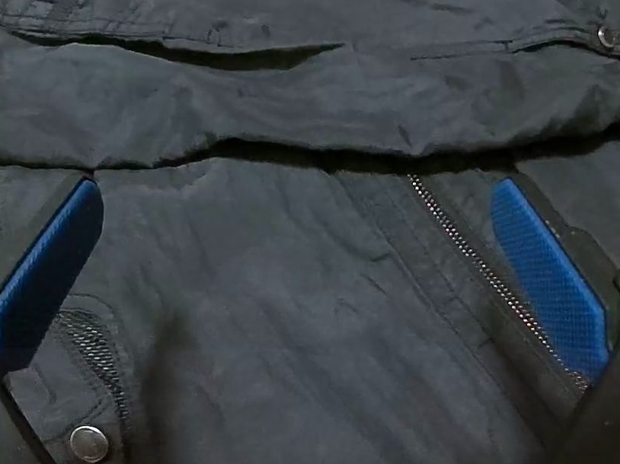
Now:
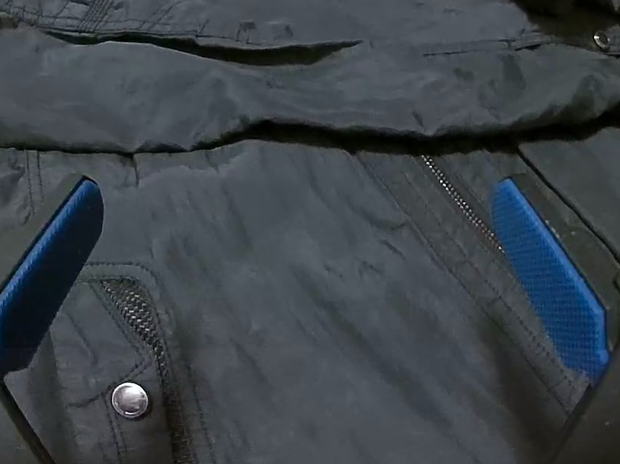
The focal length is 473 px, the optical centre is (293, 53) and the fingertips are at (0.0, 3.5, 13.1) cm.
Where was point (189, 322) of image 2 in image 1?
[148, 360]
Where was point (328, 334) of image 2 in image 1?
[299, 380]
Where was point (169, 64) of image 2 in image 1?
[134, 68]
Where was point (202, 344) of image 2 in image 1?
[162, 384]
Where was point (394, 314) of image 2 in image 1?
[372, 361]
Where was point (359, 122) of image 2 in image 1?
[339, 139]
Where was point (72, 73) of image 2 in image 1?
[34, 78]
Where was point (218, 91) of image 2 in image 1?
[184, 101]
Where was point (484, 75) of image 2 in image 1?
[479, 83]
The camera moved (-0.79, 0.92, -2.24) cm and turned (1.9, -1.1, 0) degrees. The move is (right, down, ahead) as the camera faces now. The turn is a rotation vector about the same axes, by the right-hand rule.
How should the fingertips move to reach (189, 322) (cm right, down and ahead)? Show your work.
Same point in image 1: (148, 360)
Lens distortion: too large to triangulate
Depth by eye ≈ 14.1 cm
Right of the camera ≈ -3.6 cm
Down from the camera ≈ 9.3 cm
From the fingertips = (right, down, depth) - fingertips = (-3.6, 9.3, 14.1) - (0.0, 3.5, 13.1) = (-3.6, 5.8, 1.0) cm
Is that point where the fingertips would close? no
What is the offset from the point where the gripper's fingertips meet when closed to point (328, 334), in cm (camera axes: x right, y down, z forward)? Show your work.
Same point in image 1: (299, 380)
Lens distortion: too large to triangulate
Depth by eye ≈ 13.7 cm
Right of the camera ≈ 1.2 cm
Down from the camera ≈ 9.4 cm
From the fingertips = (right, down, depth) - fingertips = (1.2, 9.4, 13.7) - (0.0, 3.5, 13.1) = (1.2, 5.9, 0.6) cm
Is that point where the fingertips would close? no
